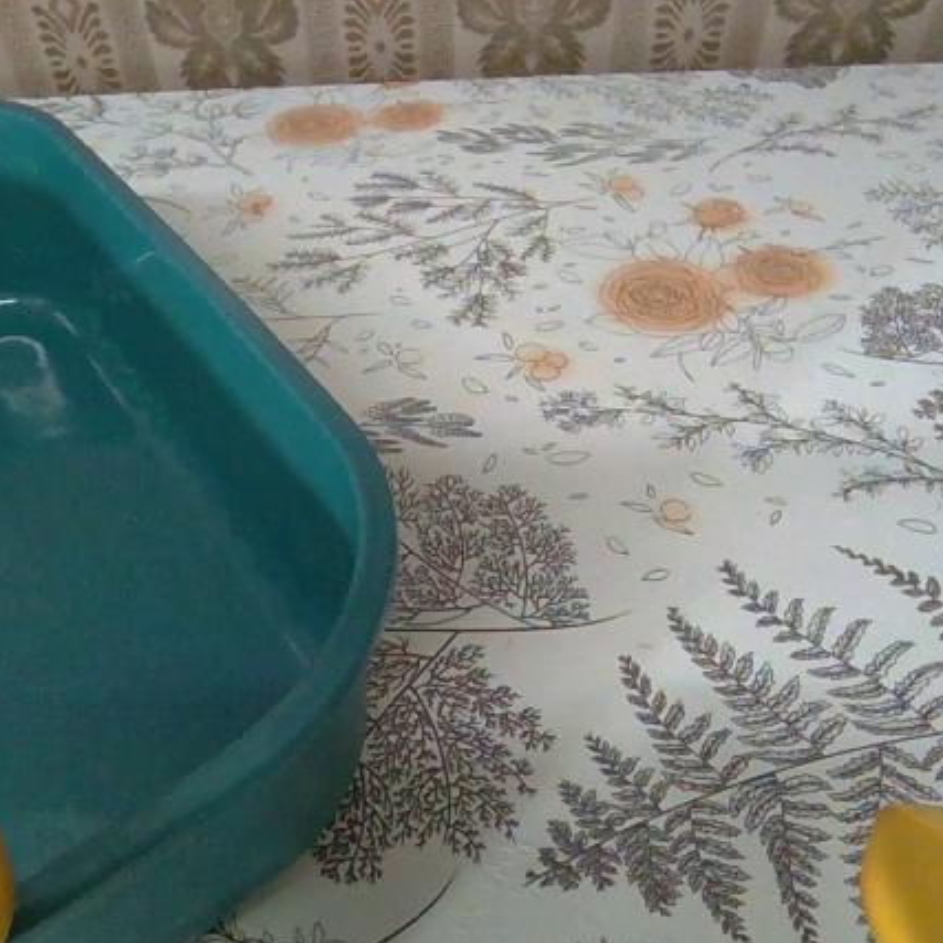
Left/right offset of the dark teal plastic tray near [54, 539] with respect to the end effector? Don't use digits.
Left nine centimetres
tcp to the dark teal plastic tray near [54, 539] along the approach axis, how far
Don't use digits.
Thirteen centimetres
